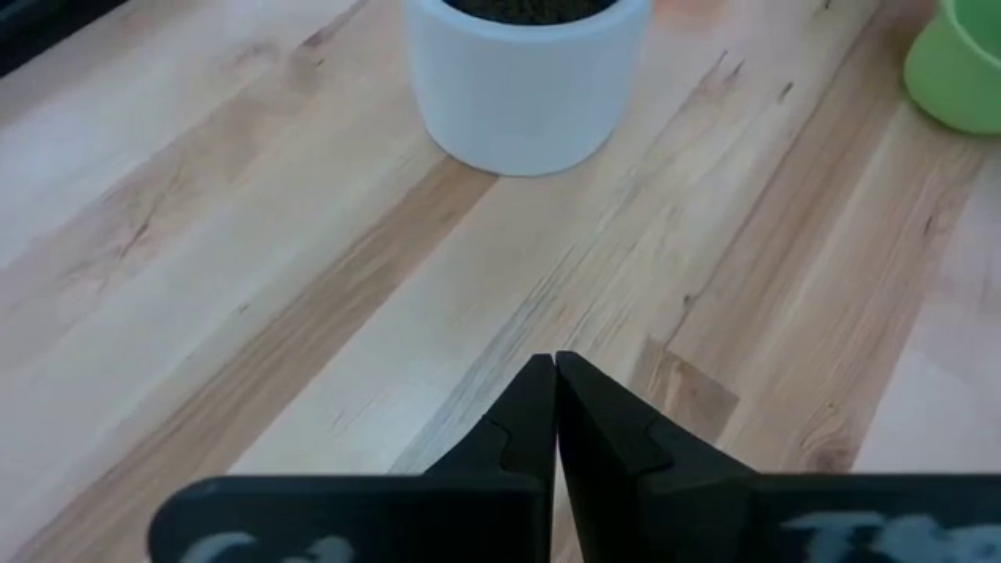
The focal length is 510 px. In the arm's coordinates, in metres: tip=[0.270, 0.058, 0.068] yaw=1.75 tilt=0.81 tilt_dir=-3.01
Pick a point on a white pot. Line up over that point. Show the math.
White pot: at (520, 85)
Where the gripper would land: (523, 438)
Offset right in the image ≈ -0.004 m
Offset up in the image ≈ 0.113 m
Image right, in the arm's axes = (cos(yaw), sin(yaw)) = (cos(1.75), sin(1.75)) = (-0.178, 0.984)
Image up, in the arm's axes = (-sin(yaw), cos(yaw)) = (-0.984, -0.178)
Move = offset right × image right + offset up × image up = -0.004 × (-0.178, 0.984) + 0.113 × (-0.984, -0.178) = (-0.110, -0.024) m
New position = tip + move = (0.270, 0.058) + (-0.110, -0.024) = (0.160, 0.034) m
Length of the move = √((-0.110)² + (-0.024)²) = 0.113 m
Lined up already (within 0.02 m)? 0.113 ≥ 0.02, so no
